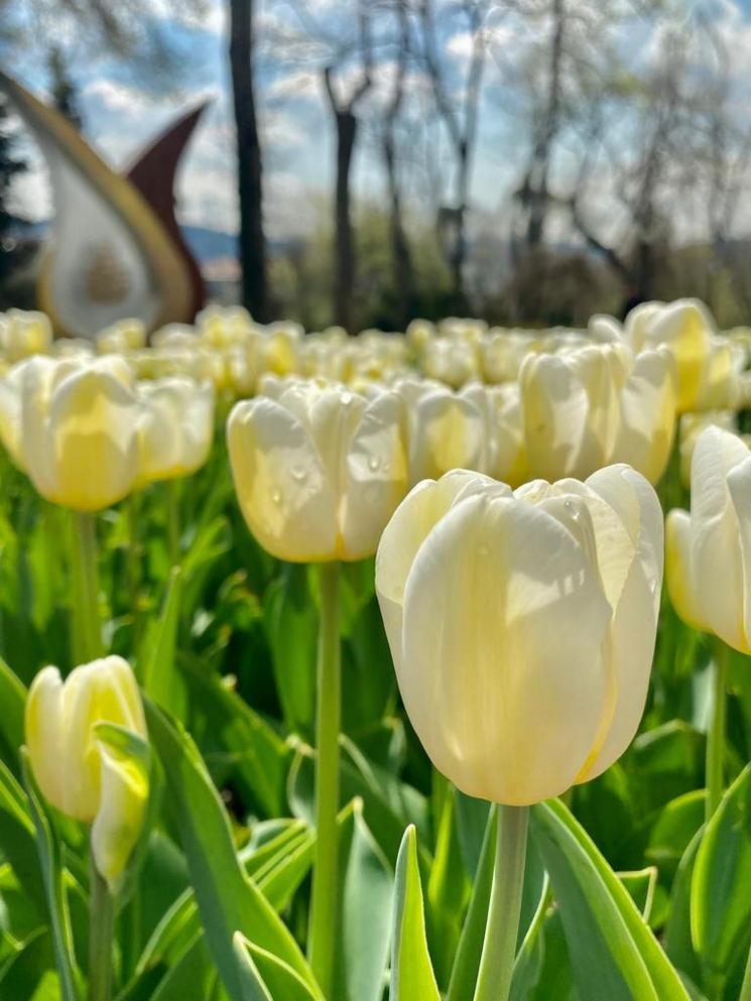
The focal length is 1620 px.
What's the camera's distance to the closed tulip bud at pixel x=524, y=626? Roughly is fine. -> around 36 centimeters
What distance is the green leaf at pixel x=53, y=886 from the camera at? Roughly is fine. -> around 47 centimeters
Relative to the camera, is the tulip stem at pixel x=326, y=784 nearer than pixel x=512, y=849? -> no
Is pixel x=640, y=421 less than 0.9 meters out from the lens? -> yes
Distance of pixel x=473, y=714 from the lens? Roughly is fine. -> around 37 centimeters
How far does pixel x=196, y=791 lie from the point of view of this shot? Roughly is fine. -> around 48 centimeters
